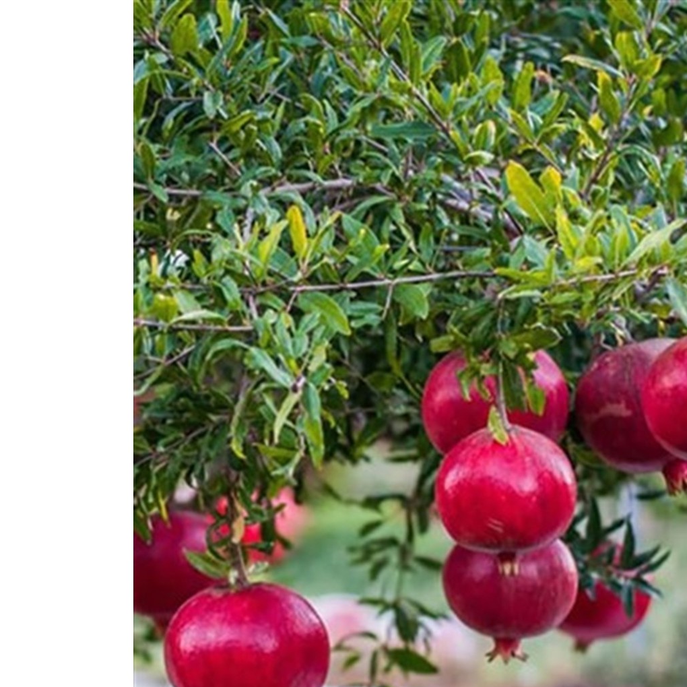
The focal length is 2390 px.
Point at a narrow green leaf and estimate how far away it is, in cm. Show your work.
Pixel: (529, 194)
Edge pixels: (508, 163), (549, 225)
Size in pixels = √((549 - 508)² + (225 - 163)²) = 74 px
Physical size ≈ 4.4 cm
Distance from the camera = focal length × physical size / size in pixels = 2390 × 4.4 / 74 = 142.1 cm
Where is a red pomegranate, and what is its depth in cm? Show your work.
Pixel: (246, 654)
Edge pixels: (165, 656), (329, 654)
Size in pixels = √((329 - 165)² + (656 - 654)²) = 164 px
Physical size ≈ 10.3 cm
Distance from the camera = focal length × physical size / size in pixels = 2390 × 10.3 / 164 = 150.1 cm
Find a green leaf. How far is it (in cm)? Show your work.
Pixel: (312, 423)
Edge pixels: (308, 383), (318, 467)
Size in pixels = √((318 - 308)² + (467 - 383)²) = 85 px
Physical size ≈ 4.7 cm
Distance from the camera = focal length × physical size / size in pixels = 2390 × 4.7 / 85 = 132.2 cm
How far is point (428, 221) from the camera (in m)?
1.533
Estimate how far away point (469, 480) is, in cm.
142.4
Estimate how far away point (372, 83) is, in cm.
149.1
